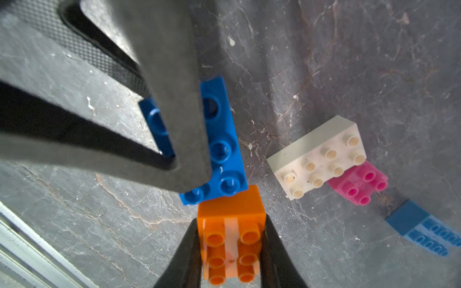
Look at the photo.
**If the robot must leave behind whichever item appears nearer the bottom of the photo, which of the orange brick at (232, 239) or the pink brick at (359, 185) does it take?**
the pink brick

**If I want a cropped picture showing the orange brick at (232, 239) without the white brick at (319, 154), should I cut from the right or left side?**
right

**From the camera's view, which side of the gripper is the pink brick at (359, 185) not on, right or left?**
left

**Trimming the picture strip by strip from its top, does the orange brick at (232, 239) survive longer than the pink brick at (359, 185)?**
yes

**To reach the pink brick at (359, 185) starting at the orange brick at (232, 239), which would be the wrong way to move in the image, left or right?**
left

